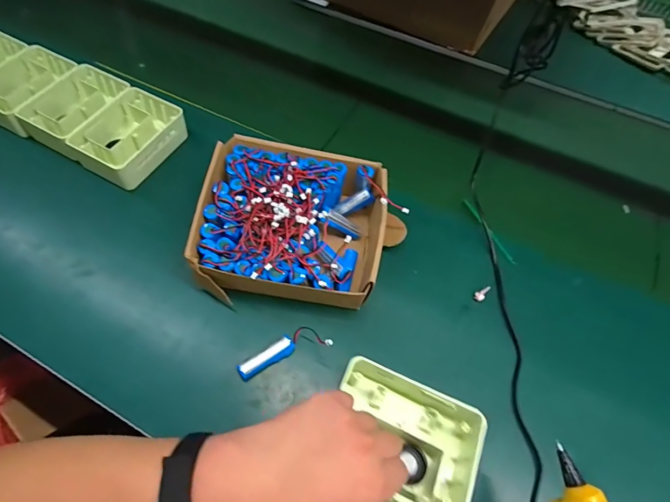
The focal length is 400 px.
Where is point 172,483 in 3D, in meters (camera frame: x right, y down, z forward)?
(-0.113, 0.162, 0.266)

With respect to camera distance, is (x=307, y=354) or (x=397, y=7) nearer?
(x=307, y=354)

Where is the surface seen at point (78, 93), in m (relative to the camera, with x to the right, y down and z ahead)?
(-0.420, -0.258, 0.610)

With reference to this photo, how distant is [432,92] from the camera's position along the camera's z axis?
89.6 centimetres

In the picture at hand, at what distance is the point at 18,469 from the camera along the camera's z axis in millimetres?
264

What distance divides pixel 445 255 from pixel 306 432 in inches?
12.76

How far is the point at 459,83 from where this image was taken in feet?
2.851

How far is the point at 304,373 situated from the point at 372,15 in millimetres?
777

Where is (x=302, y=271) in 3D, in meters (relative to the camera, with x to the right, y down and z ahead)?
(-0.038, 0.023, 0.439)

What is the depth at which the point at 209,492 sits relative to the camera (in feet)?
0.870

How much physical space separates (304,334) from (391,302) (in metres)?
0.119

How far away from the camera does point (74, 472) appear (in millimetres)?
264

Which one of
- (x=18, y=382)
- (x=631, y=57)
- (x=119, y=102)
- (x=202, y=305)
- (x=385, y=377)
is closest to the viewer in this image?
(x=385, y=377)

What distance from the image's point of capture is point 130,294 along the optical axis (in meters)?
0.467

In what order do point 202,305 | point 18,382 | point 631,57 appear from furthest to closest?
1. point 631,57
2. point 18,382
3. point 202,305

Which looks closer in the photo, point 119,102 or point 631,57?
point 119,102

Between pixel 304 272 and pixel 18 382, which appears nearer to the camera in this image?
pixel 304 272

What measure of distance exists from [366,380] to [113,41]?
116.6cm

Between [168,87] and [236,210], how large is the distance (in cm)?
79.2

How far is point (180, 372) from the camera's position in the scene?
440mm

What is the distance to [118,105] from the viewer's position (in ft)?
1.894

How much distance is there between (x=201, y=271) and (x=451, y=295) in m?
0.311

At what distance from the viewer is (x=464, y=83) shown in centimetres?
86.6
